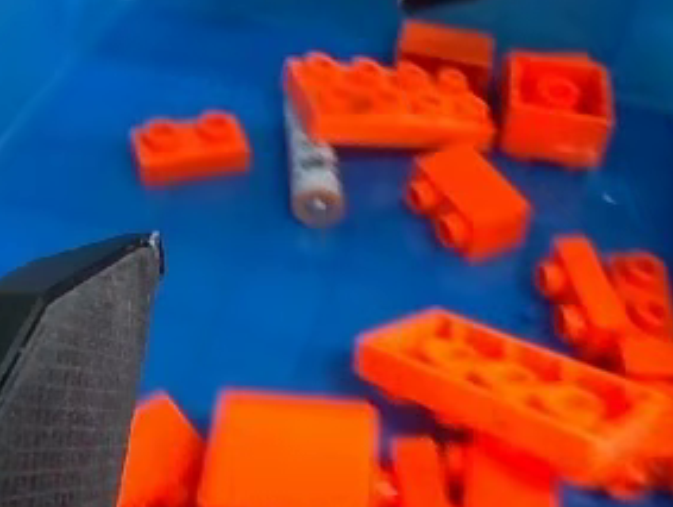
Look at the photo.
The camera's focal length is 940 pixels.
Looking at this photo, what's the depth of the surface at (510,372)?
1: 0.201 meters
2: 0.323 meters
3: 0.078 meters
4: 0.125 meters
-> 1
Out of the surface at (488,29) and the surface at (246,246), which is closer in?
1: the surface at (488,29)
2: the surface at (246,246)
-> 2
distance from camera to the surface at (593,239)?
1: 0.417 meters
2: 0.665 meters
3: 0.262 meters
4: 0.165 meters
-> 3
depth of the surface at (652,320)
1: 0.227 meters
2: 0.105 meters
3: 0.048 meters
4: 0.492 meters
-> 1
checking depth order, the surface at (472,317) or the surface at (571,191) nearer the camera?
1: the surface at (571,191)
2: the surface at (472,317)
-> 2
Compute the norm of the vector from the surface at (510,372) to the surface at (488,29).
1: 0.147 meters
2: 0.320 meters
-> 1
